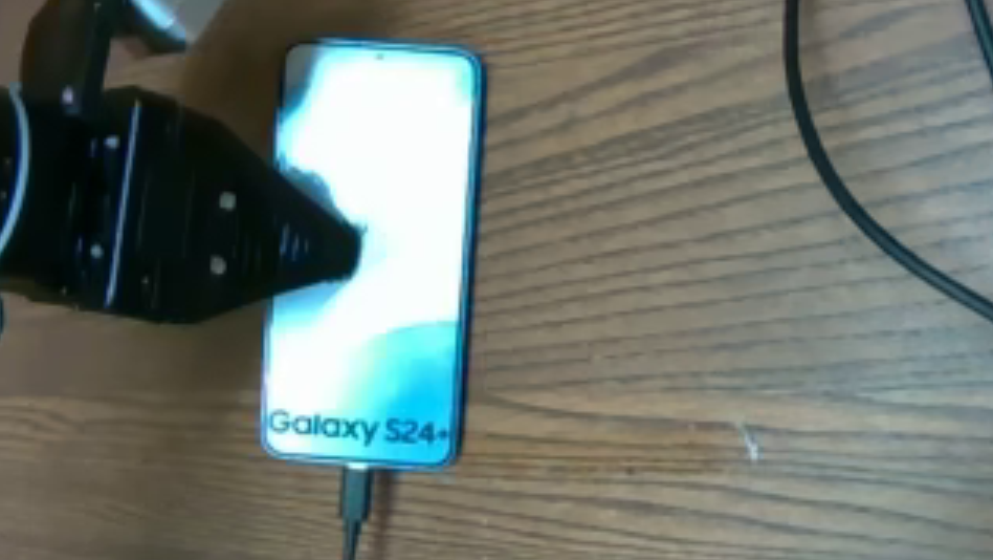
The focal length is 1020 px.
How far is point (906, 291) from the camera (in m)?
0.32
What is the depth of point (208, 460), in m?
0.46
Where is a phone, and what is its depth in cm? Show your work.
Position in the image: (381, 102)
Edges: (359, 463), (384, 42)
Size in pixels = sqrt((384 - 359)^2 + (463 - 42)^2) = 422 px
True size: about 16.1 cm
Depth = focal length * true size / size in pixels = 1020 * 16.1 / 422 = 38.9 cm
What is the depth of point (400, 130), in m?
0.39
